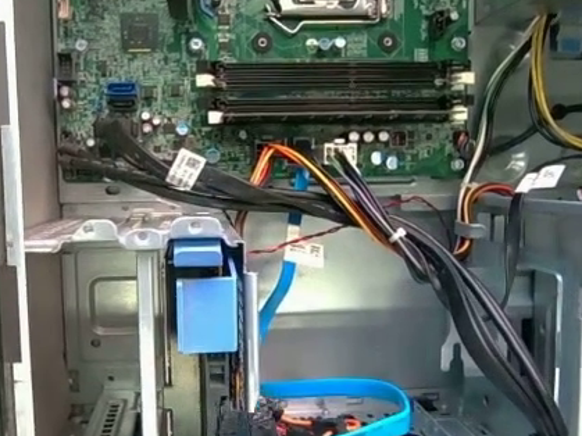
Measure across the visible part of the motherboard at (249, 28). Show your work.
True size ~ 24.1 cm
Opposite edges: (57, 28), (467, 28)
Apparent size = 467 - 57 = 410 px
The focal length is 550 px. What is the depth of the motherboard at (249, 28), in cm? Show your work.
Depth = focal length * true size / apparent size = 550 * 24.1 / 410 = 32.3 cm
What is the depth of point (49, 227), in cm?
25.8
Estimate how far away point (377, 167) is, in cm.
33.2
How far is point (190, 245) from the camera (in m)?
0.189
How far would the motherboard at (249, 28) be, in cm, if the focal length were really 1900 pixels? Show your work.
Depth = focal length * true size / apparent size = 1900 * 24.1 / 410 = 111.7 cm
